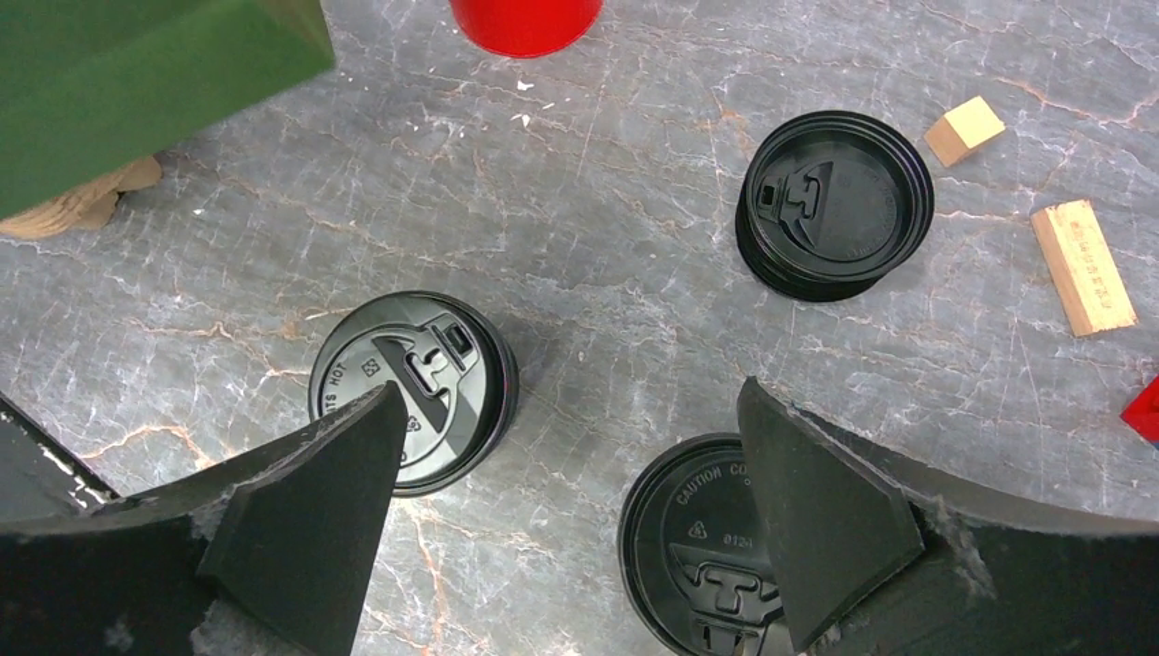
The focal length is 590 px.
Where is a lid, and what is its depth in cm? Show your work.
Location: (416, 340)
Opposite edges: (344, 320), (490, 450)
Size in the image = √((490 − 344)² + (450 − 320)²) = 195 px
Real size ≈ 8.6 cm
Distance from the camera = focal length × real size / size in the image = 590 × 8.6 / 195 = 26.0 cm
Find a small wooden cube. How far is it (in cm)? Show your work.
Location: (972, 123)
Opposite edges: (949, 111), (977, 150)
Size in the image = √((977 − 949)² + (150 − 111)²) = 48 px
Real size ≈ 2.7 cm
Distance from the camera = focal length × real size / size in the image = 590 × 2.7 / 48 = 33.2 cm
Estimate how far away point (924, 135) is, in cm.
36.2
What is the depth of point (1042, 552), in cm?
5.3
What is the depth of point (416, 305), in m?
0.253
